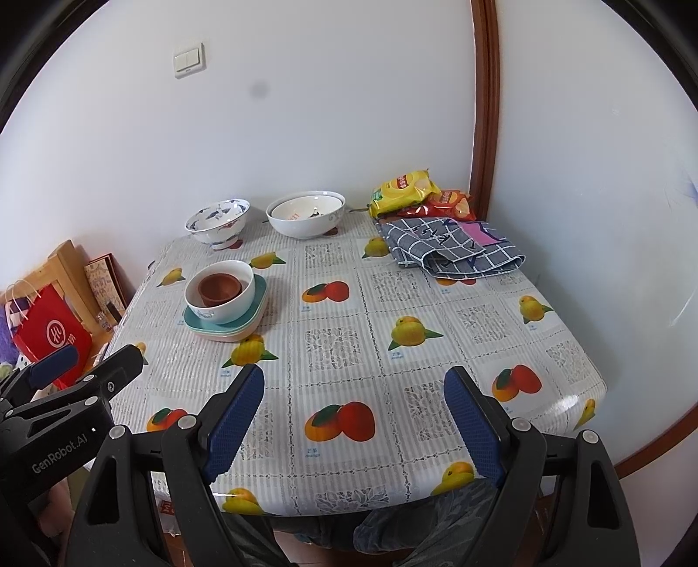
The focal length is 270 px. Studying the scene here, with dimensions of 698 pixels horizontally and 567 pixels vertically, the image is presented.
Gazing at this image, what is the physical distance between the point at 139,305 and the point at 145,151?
45.7 centimetres

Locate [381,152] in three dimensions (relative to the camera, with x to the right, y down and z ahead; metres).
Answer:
(0.074, -0.403, 0.669)

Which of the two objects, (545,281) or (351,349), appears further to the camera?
(545,281)

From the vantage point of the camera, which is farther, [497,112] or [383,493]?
[497,112]

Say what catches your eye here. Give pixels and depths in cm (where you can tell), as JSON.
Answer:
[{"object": "blue-painted footed bowl", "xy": [217, 224]}, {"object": "small brown bowl", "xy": [220, 287], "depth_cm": 40.4}, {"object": "folded checked cloth", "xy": [453, 251], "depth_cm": 50.8}]

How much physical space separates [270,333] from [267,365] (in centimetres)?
6.0

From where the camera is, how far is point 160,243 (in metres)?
0.699

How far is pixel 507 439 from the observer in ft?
0.221

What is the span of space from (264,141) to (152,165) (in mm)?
351

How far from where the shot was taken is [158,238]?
686 mm

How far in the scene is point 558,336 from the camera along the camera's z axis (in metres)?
0.362

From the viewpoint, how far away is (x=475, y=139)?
65.7cm

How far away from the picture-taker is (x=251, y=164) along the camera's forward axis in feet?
2.065

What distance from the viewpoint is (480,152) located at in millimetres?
656

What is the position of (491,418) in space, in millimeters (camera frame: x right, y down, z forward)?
(48, 42, 78)

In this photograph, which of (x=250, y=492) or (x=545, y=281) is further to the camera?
(x=545, y=281)

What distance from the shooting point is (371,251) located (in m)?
0.565

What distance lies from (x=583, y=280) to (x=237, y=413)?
25.41 inches
